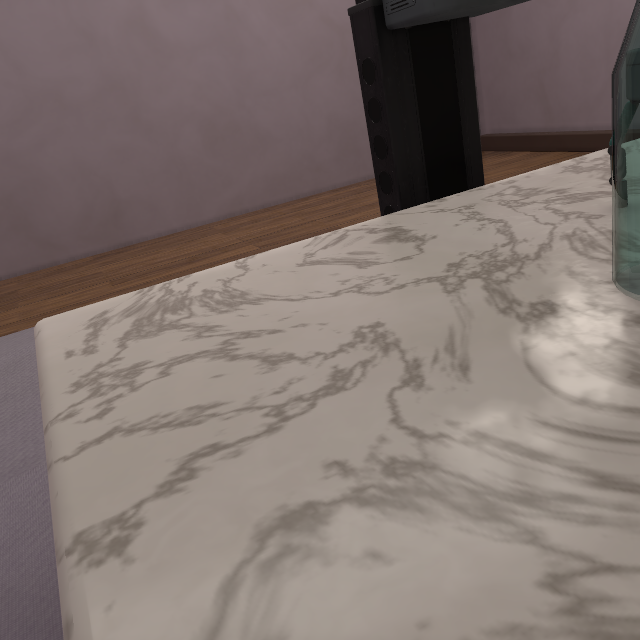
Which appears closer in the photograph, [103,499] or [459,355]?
[103,499]

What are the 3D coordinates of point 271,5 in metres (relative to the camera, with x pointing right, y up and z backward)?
(-0.317, 2.055, -3.999)

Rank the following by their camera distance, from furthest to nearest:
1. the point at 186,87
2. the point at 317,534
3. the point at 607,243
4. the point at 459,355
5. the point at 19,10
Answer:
the point at 186,87, the point at 19,10, the point at 607,243, the point at 459,355, the point at 317,534

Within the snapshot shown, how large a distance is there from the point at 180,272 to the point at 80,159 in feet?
4.19

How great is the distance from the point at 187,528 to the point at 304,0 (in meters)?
4.34

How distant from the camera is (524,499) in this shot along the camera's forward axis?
351 mm

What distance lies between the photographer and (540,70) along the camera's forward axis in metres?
4.22

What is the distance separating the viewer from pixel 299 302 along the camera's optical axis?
753mm

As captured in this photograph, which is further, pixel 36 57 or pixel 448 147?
pixel 36 57

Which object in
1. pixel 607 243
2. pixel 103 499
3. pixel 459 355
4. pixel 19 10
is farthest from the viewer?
pixel 19 10

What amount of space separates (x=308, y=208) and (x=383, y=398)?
11.765ft

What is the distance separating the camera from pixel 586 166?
3.869 ft

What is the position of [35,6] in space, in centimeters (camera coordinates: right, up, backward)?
(-160.1, 176.4, -344.3)

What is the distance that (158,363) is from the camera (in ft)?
2.15

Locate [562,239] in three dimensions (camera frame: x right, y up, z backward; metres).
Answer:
(0.311, 0.103, -0.785)

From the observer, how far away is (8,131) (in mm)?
3534

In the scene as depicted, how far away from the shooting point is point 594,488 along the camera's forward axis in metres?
0.35

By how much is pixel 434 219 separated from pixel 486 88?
421.1 cm

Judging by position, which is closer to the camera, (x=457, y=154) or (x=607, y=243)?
(x=607, y=243)

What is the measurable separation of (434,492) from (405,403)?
4.43 inches

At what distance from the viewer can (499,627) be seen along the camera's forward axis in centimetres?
27.6

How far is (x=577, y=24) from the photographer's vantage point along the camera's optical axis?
12.632 ft

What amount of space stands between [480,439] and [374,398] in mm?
104
